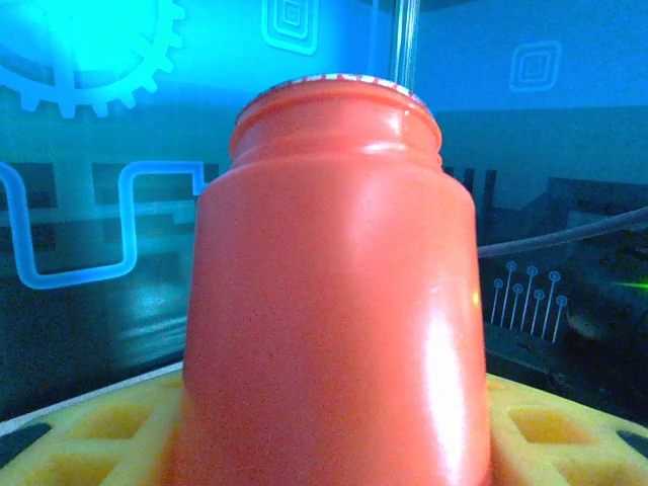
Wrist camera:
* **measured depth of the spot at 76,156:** 470 mm
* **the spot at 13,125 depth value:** 424 mm
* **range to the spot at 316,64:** 692 mm
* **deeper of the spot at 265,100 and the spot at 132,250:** the spot at 132,250
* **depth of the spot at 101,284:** 516 mm
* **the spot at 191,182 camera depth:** 577 mm
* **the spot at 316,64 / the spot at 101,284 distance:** 495 mm
